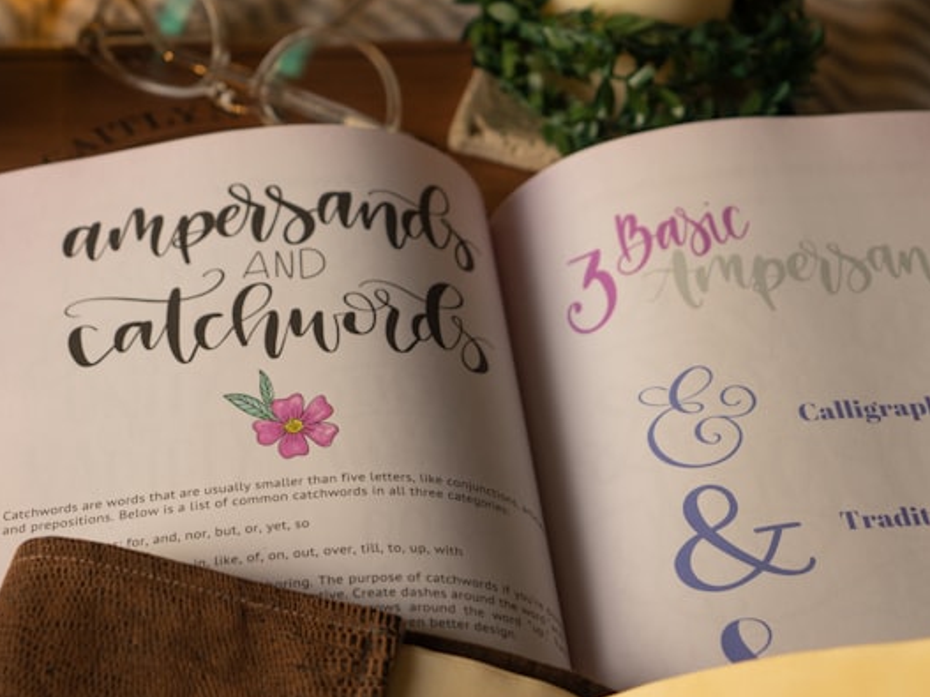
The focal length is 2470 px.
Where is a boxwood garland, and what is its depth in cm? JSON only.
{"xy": [637, 57], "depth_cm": 97.1}
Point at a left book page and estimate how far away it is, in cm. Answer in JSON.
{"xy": [221, 390], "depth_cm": 83.6}
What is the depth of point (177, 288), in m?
0.858
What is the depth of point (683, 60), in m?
0.974
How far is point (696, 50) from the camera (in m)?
0.967
